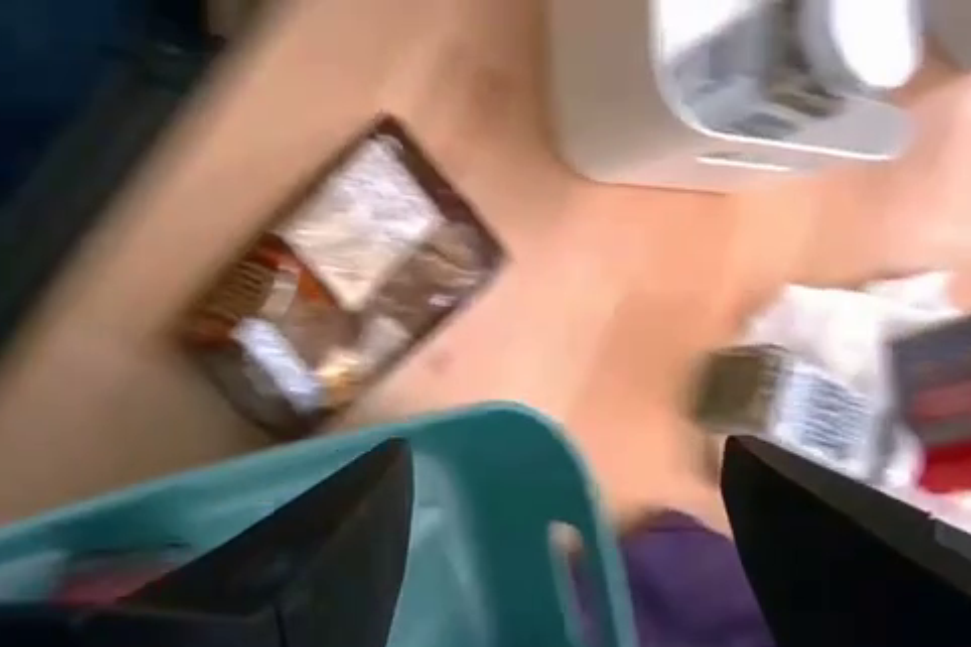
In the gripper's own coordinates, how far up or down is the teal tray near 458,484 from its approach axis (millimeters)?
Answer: Down by 81 mm.
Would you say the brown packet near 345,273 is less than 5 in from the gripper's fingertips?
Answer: No.
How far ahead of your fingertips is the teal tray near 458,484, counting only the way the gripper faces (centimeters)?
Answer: Roughly 13 cm.
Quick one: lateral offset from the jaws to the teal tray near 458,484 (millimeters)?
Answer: Left by 26 mm.
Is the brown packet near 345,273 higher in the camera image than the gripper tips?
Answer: Yes.
